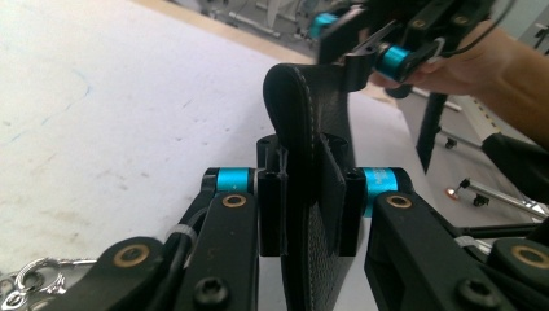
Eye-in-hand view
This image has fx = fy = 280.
> Estimate how far from the lens the point at <499, 55> is. (Unit: meters) Answer in a sentence.
The depth is 0.212 meters.
> Camera distance of the point at <7, 185>, in meters? Tell me briefly.
Looks like 0.143 meters.
> What's the as-the-crow-flies distance from the point at <499, 55> to the point at <113, 201>, in meters? Tell me briefly.
Just about 0.285 meters.
> Guess how far the point at <118, 93> is from the lens. (Unit: meters) Answer in a sentence.
The camera is 0.225 meters from the point at <118, 93>.
> What's the range from the camera to the point at <140, 163>, in meters? Answer in a sentence.
I'd estimate 0.180 meters.
